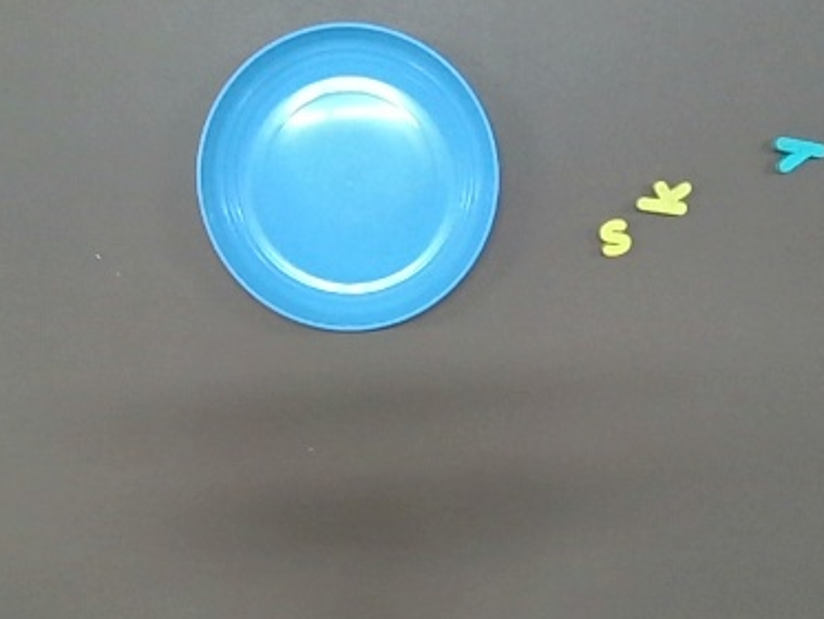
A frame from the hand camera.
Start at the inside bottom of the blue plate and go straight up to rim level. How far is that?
0.016 m

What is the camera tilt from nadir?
9 degrees

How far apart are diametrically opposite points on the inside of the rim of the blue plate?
0.186 m

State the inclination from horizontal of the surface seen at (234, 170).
21 degrees

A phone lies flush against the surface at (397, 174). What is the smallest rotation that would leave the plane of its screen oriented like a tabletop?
1 degree

